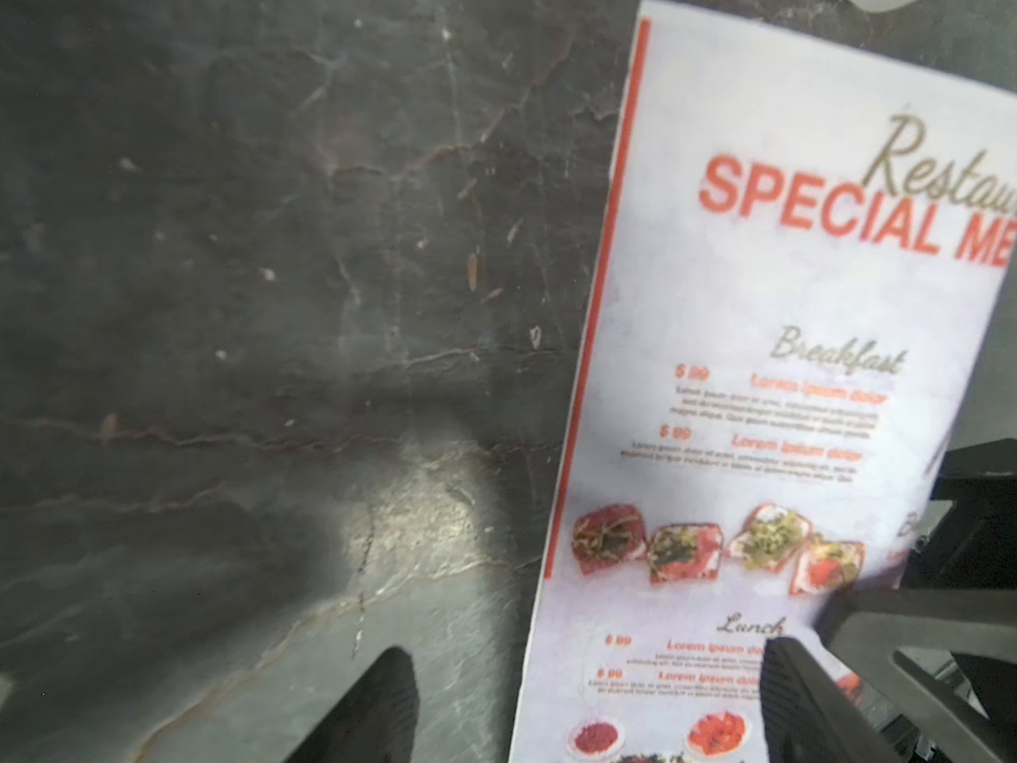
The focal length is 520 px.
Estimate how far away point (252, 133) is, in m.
0.086
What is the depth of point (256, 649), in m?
0.103
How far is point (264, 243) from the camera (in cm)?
9.0
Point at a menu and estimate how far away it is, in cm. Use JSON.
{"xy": [823, 176], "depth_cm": 10.1}
